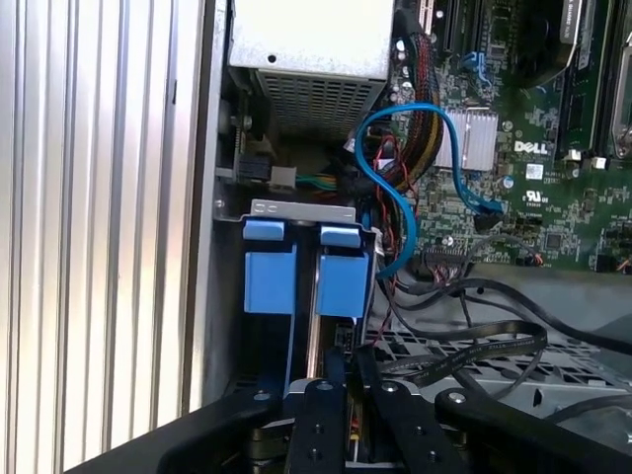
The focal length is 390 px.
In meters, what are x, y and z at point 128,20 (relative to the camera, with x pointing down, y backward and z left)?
(-0.174, -0.302, 0.146)

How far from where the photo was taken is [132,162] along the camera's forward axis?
1.012 ft

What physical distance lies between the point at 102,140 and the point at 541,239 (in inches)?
14.08

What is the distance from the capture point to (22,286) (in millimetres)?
308

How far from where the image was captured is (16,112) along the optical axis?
11.88 inches

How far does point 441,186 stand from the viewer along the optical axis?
30.2 cm

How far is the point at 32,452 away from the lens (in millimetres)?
316

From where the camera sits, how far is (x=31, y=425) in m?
0.314

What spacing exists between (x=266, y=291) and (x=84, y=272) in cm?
21.8

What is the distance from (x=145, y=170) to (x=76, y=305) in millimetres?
122

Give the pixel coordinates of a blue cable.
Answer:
[408,215]

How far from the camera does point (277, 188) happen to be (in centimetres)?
21.4

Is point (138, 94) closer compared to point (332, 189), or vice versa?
point (332, 189)

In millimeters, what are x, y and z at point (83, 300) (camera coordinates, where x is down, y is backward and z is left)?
(47, -311, 186)

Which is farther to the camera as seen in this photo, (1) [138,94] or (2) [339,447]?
(1) [138,94]

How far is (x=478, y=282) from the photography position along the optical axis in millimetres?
314

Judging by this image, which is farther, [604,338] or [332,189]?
[604,338]

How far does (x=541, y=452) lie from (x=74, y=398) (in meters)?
0.345
